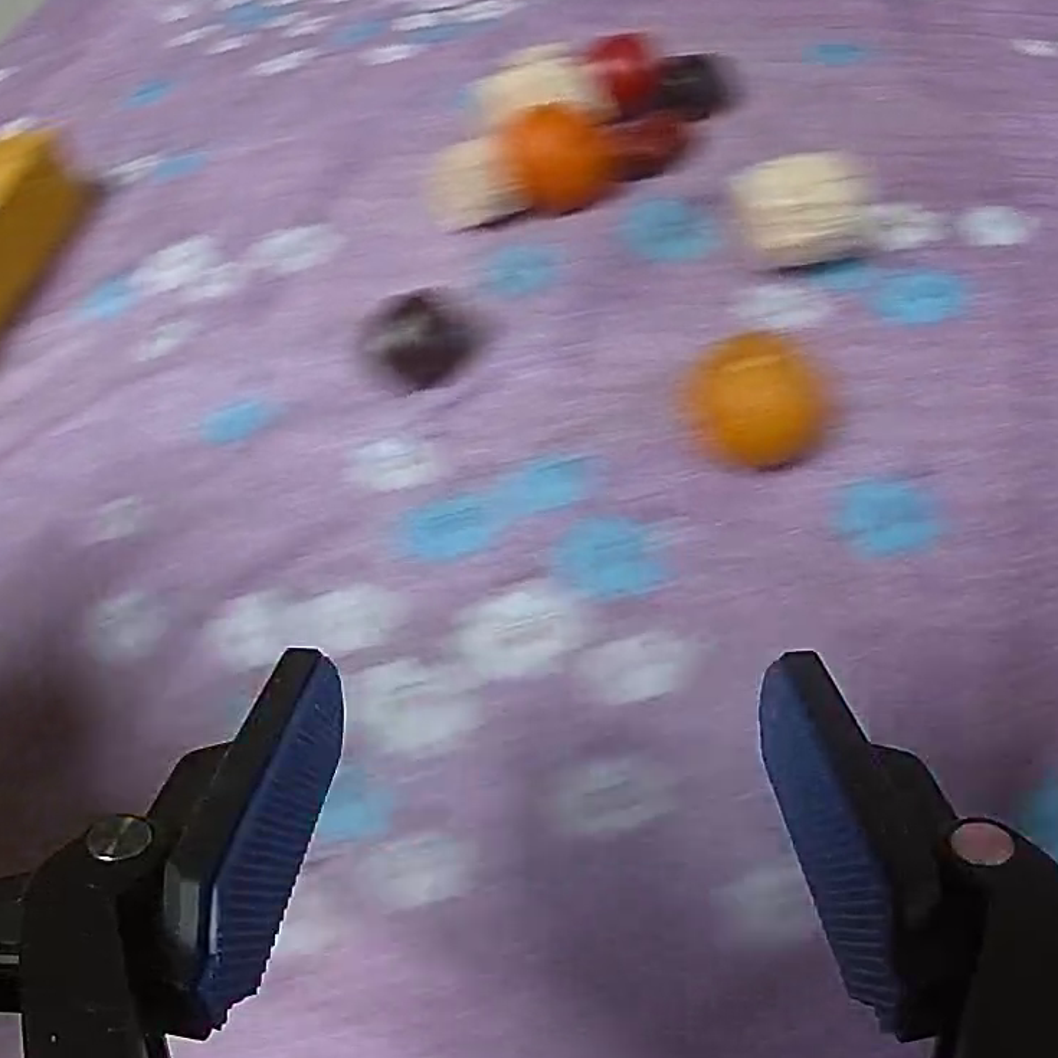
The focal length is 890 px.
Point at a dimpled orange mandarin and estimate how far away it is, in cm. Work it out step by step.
Position in the image: (752, 396)
Edges: (727, 340), (785, 464)
Size in the image = √((785 - 727)² + (464 - 340)²) = 137 px
Actual size ≈ 3.1 cm
Distance = focal length · actual size / size in the image = 890 · 3.1 / 137 = 20.1 cm
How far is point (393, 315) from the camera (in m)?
0.232
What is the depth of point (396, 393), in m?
0.239
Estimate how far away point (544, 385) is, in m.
0.233
